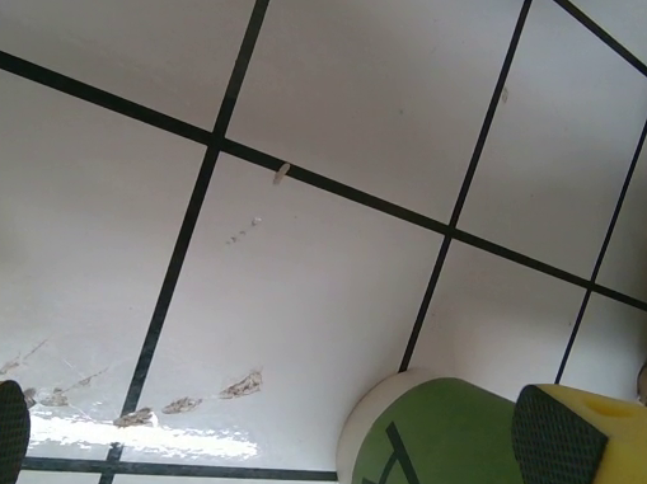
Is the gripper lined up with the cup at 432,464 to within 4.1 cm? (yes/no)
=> no
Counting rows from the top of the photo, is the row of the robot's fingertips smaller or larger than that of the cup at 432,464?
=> The row number is smaller for the robot's fingertips.
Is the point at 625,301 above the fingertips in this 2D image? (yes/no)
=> Yes.
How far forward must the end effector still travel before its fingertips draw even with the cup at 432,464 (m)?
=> Around 0.032 m to go.
